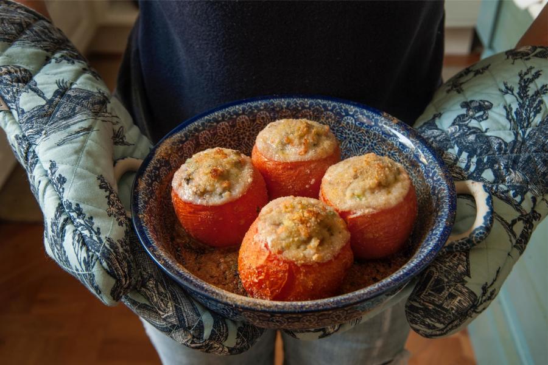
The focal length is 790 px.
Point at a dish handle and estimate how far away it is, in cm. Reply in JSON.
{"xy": [480, 219], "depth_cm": 62.4}
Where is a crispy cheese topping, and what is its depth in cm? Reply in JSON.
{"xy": [301, 229], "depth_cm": 57.9}
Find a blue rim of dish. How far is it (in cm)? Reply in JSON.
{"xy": [296, 306], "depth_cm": 55.1}
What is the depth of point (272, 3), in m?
0.691
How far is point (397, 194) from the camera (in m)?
0.607
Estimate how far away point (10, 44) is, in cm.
68.1
